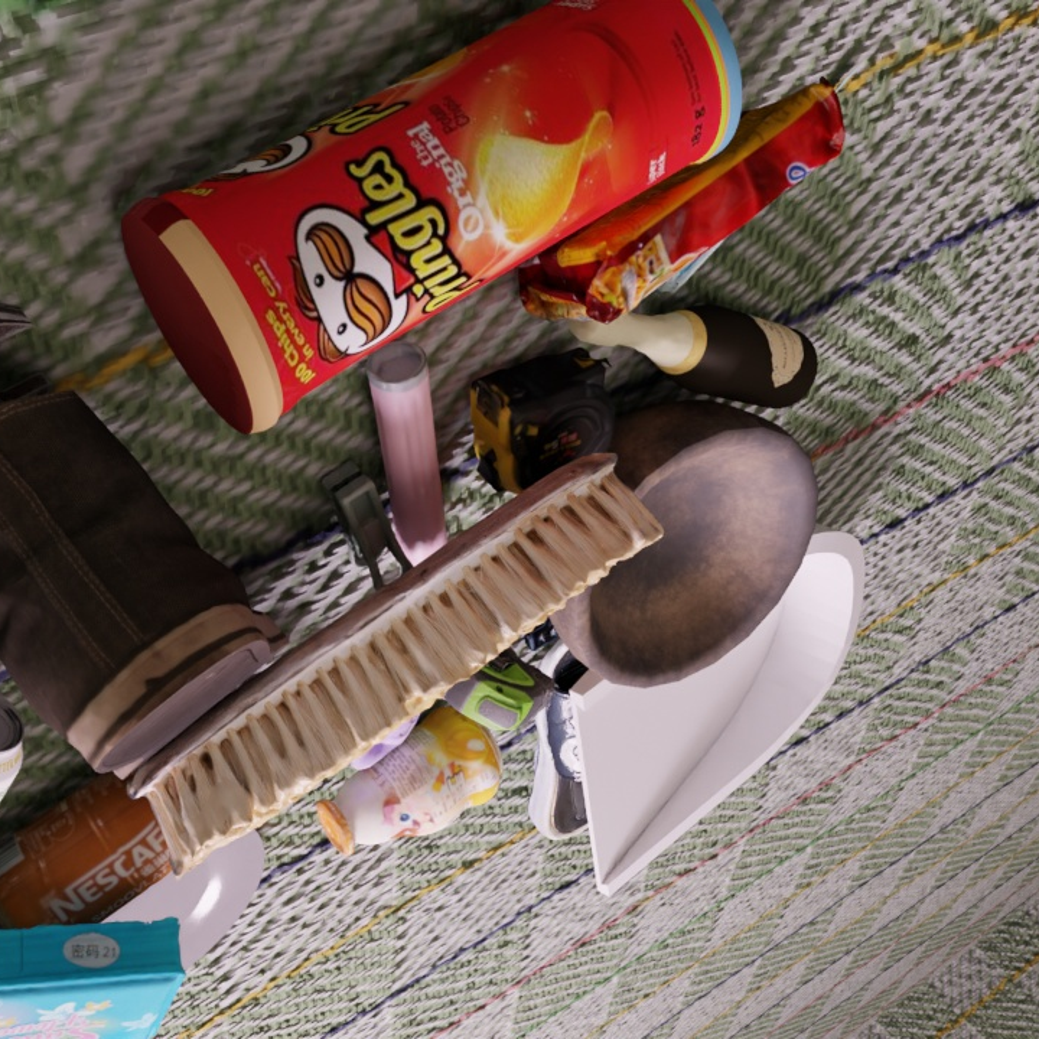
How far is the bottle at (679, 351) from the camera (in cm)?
66.6
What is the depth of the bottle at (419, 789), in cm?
77.8
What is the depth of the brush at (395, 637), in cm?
60.0
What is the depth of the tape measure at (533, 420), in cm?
64.3
